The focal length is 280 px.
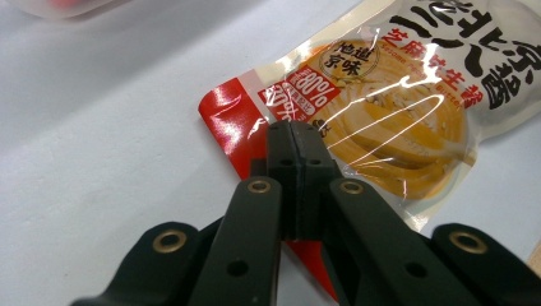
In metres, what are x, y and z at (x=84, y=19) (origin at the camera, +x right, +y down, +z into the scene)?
(-0.085, -0.061, 0.126)

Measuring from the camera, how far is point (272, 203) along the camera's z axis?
0.221 ft

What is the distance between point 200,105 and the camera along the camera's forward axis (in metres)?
0.113

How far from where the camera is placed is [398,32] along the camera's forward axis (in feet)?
0.391

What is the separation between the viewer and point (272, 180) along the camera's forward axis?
0.076 metres

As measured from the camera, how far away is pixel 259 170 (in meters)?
0.087

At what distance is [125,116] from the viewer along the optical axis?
0.362ft

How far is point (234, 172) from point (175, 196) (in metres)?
0.023

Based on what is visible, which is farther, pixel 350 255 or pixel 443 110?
pixel 443 110

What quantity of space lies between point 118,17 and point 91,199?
0.283 ft

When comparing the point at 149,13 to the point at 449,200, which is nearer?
the point at 449,200

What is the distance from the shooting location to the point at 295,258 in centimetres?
9.3

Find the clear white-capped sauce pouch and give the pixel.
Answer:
(408, 109)

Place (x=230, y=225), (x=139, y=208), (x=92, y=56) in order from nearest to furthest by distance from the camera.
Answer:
(x=230, y=225), (x=139, y=208), (x=92, y=56)

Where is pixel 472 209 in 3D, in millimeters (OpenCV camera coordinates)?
(81, 23, 110)

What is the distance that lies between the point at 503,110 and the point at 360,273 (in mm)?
99

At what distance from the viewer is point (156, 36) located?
0.415 ft

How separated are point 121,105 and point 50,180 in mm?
37
